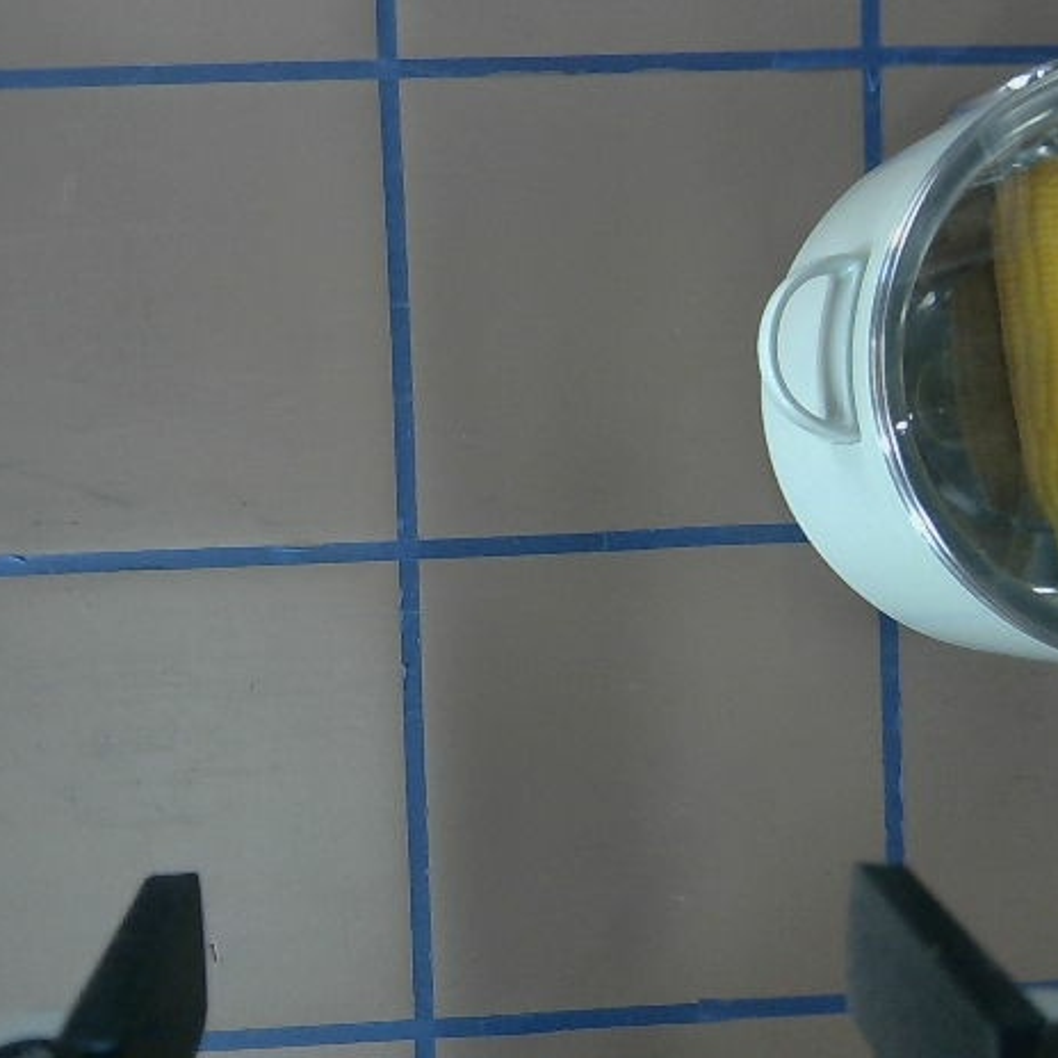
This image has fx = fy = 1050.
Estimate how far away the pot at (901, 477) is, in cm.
42.8
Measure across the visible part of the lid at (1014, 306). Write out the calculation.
Actual span ≈ 20.6 cm
Edges: (1014, 83), (1014, 623)
Apparent span = 623 − 83 = 540 px
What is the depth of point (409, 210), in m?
0.521
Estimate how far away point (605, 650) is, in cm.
52.3
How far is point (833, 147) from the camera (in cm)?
52.9
